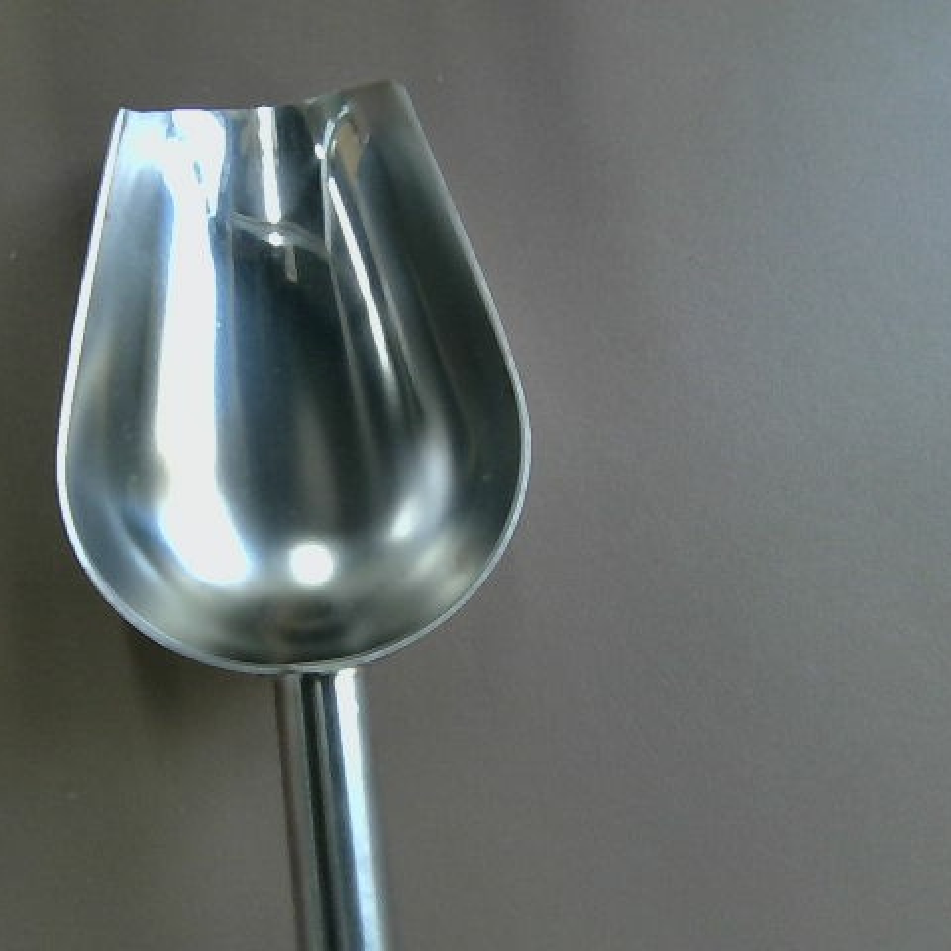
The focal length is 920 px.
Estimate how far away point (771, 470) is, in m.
0.227
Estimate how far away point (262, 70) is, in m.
0.242
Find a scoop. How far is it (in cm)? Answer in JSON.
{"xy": [294, 430], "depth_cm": 20.8}
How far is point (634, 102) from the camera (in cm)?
23.9
